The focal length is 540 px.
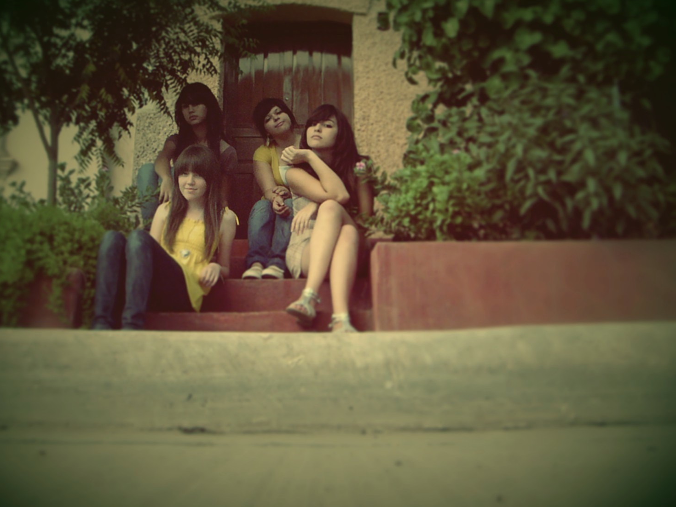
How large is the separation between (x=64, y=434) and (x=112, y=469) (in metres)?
0.31

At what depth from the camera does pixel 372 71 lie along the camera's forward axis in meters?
3.90

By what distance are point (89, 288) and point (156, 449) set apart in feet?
2.54

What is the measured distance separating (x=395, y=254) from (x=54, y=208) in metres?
1.29

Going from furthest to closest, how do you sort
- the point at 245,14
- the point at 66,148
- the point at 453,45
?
the point at 245,14
the point at 66,148
the point at 453,45

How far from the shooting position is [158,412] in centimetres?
161

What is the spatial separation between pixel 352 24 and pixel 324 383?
3.17 m

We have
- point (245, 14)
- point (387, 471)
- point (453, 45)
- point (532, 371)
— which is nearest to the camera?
point (387, 471)

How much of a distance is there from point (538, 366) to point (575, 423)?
19 centimetres

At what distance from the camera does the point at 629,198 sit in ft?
5.72

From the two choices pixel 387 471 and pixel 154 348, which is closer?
pixel 387 471

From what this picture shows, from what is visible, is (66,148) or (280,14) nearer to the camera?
(66,148)

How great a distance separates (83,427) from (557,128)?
177cm

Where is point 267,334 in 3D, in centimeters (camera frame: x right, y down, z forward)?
(-23, 26, 171)

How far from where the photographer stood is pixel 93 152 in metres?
2.63

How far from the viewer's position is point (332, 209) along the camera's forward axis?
2125 millimetres

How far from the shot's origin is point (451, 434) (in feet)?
5.09

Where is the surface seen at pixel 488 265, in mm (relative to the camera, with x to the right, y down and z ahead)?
(493, 40, 1781)

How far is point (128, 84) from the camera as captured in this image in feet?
8.11

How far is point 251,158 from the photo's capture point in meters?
4.04

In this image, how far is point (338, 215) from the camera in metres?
2.12

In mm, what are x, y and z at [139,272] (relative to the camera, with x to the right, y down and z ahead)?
(-721, 69, 1942)

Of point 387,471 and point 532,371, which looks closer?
point 387,471
